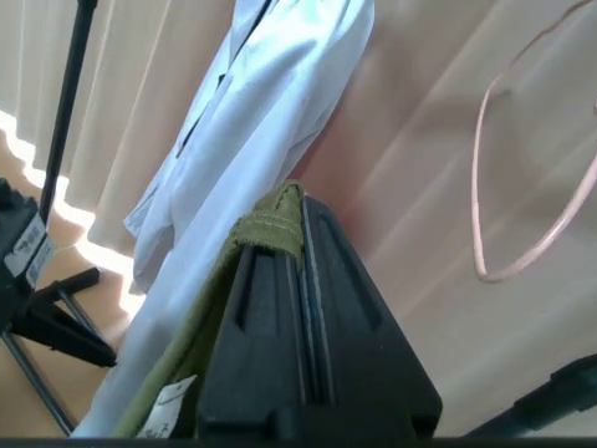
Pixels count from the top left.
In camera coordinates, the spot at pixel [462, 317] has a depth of 63.3 cm.
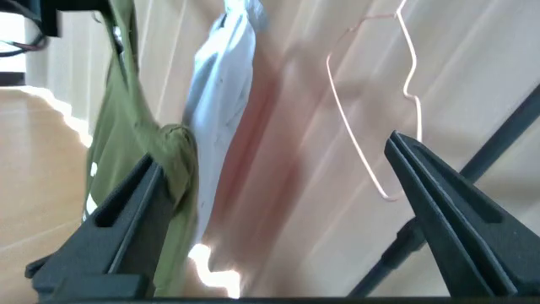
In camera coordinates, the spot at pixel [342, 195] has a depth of 66.9 cm.
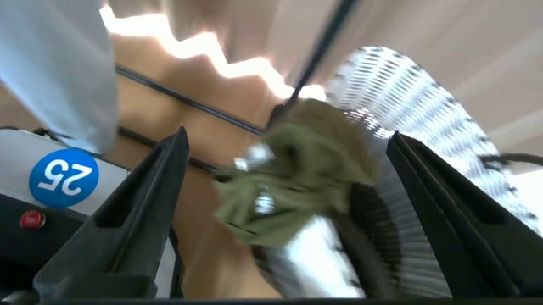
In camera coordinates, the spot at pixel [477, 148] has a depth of 44.4 cm.
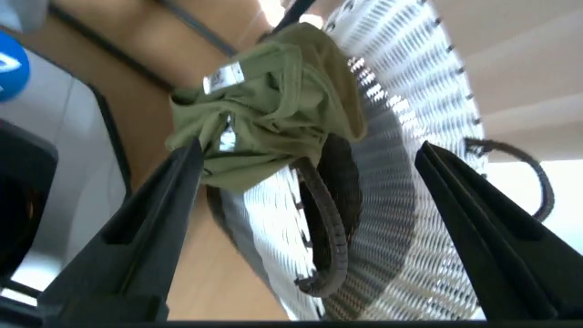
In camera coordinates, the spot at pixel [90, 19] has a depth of 61.4 cm.
